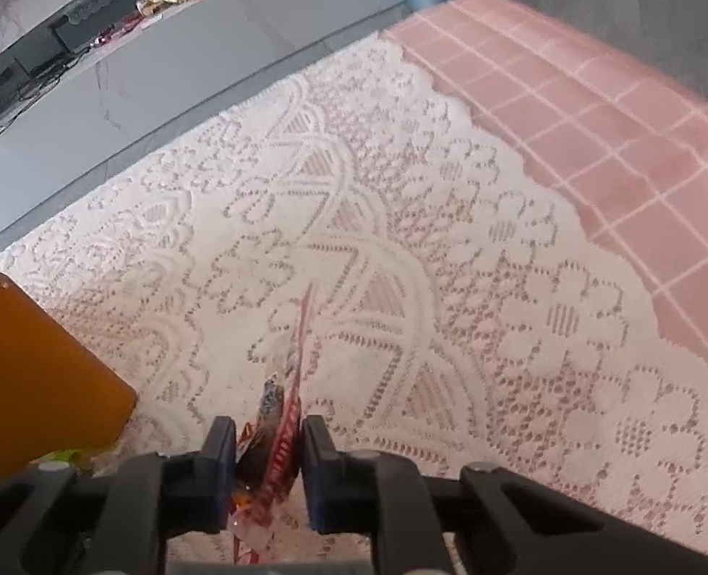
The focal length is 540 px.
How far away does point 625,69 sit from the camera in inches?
12.96

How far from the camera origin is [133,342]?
1.045 ft

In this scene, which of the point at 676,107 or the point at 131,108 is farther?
the point at 131,108

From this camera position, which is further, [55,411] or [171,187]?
[171,187]

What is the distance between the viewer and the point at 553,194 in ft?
0.911

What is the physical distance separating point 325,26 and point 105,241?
134.0 cm

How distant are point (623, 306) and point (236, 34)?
4.961 feet

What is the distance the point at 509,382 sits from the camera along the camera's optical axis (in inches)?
8.65

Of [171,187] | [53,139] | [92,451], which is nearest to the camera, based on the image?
[92,451]

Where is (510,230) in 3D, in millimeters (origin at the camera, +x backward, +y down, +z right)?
(-272, -29, 82)

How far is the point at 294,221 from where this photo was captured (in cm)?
34.0

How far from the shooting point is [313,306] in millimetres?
286

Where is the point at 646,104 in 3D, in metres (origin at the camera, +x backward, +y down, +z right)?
(-0.298, -0.116, 0.192)

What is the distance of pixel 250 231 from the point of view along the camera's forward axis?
1.151ft

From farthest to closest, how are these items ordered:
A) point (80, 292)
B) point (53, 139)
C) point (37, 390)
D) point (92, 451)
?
point (53, 139), point (80, 292), point (92, 451), point (37, 390)

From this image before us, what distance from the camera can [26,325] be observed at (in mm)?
220

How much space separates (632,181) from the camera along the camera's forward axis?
0.264 m

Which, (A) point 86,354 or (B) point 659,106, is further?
(B) point 659,106

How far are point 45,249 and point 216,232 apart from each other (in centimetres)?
21.8

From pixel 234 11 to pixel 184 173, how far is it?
3.963 feet

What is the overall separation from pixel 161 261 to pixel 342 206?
13.5 centimetres

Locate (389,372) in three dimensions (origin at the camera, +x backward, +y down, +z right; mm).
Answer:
(-243, 38, 16)

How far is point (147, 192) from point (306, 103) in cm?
15.8
